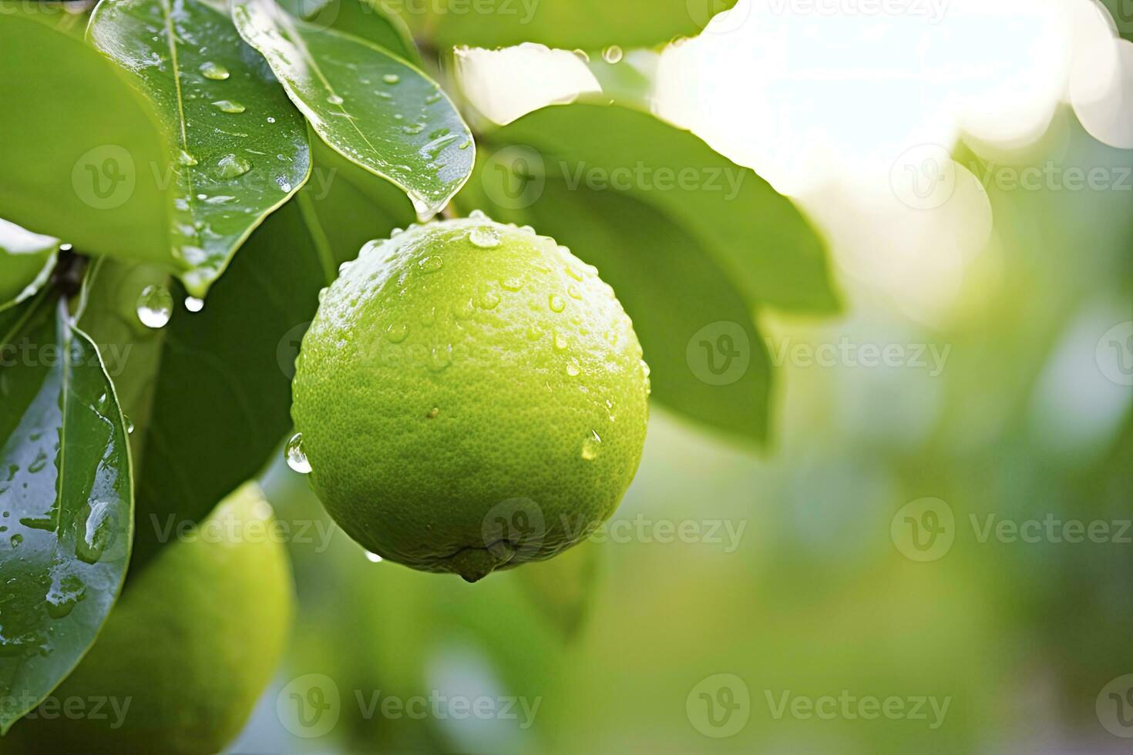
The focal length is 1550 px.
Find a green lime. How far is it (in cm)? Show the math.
Pixel: (468, 396)
Endpoints: (407, 229), (529, 559)
Apparent span = √((529 − 407)² + (559 − 229)²) = 352 px
Physical span ≈ 5.0 cm
Depth = focal length × physical span / apparent span = 1550 × 5.0 / 352 = 22.0 cm
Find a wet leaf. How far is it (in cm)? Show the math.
Pixel: (673, 192)
Endpoints: (517, 121), (829, 274)
Apparent span = √((829 − 517)² + (274 − 121)²) = 347 px
Physical span ≈ 6.6 cm
Depth = focal length × physical span / apparent span = 1550 × 6.6 / 347 = 29.5 cm
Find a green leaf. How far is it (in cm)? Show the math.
Pixel: (226, 352)
Endpoints: (135, 569), (335, 172)
Apparent span = √((335 − 135)² + (569 − 172)²) = 445 px
Physical span ≈ 7.5 cm
Depth = focal length × physical span / apparent span = 1550 × 7.5 / 445 = 26.1 cm
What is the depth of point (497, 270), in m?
0.22
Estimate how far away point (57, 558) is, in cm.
22.6
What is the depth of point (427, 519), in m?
0.22
